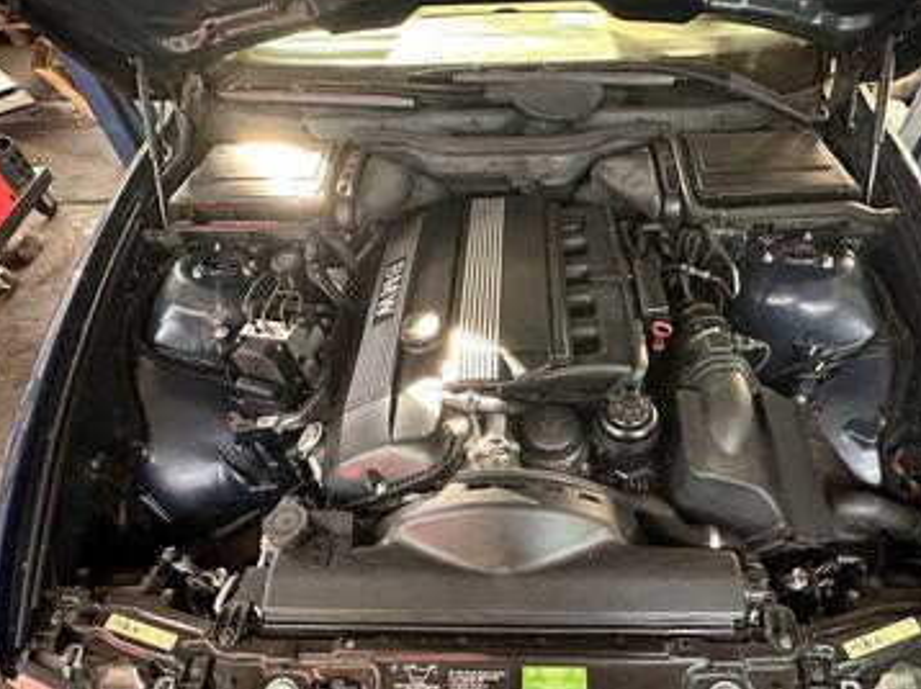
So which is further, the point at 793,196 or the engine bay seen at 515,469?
The point at 793,196 is the farther one.

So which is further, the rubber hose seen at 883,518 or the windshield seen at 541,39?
The windshield is the farther one.

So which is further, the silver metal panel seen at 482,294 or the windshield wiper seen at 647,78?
The windshield wiper is the farther one.

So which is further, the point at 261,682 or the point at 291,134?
The point at 291,134 is the farther one.

